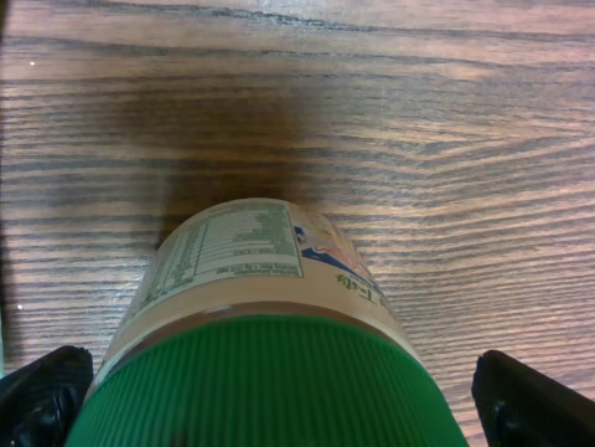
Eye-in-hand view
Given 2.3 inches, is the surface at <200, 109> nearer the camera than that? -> Nope
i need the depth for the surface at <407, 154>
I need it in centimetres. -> 11.8 centimetres
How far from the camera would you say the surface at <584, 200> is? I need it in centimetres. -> 13.0 centimetres
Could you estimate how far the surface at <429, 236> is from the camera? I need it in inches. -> 5.1 inches
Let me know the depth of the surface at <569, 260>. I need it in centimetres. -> 13.8 centimetres
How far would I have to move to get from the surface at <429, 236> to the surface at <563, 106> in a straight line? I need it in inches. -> 2.1 inches
